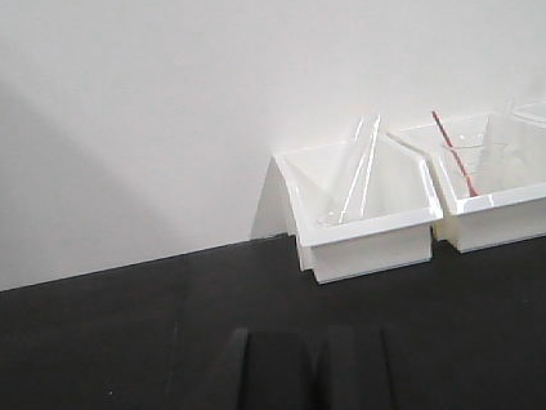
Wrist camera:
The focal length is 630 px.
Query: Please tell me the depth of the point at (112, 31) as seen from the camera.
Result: 0.788 meters.
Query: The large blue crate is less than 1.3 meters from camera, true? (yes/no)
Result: Not in this picture.
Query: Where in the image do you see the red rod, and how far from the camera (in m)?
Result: (461, 165), 0.824 meters
